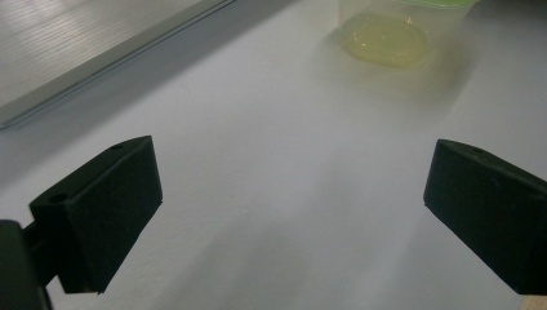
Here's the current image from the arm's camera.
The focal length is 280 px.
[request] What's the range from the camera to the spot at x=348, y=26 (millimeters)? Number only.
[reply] 235
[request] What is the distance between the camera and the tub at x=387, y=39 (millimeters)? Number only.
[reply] 227
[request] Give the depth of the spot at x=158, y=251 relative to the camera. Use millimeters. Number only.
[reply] 131
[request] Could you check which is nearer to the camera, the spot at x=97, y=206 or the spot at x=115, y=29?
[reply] spot at x=97, y=206
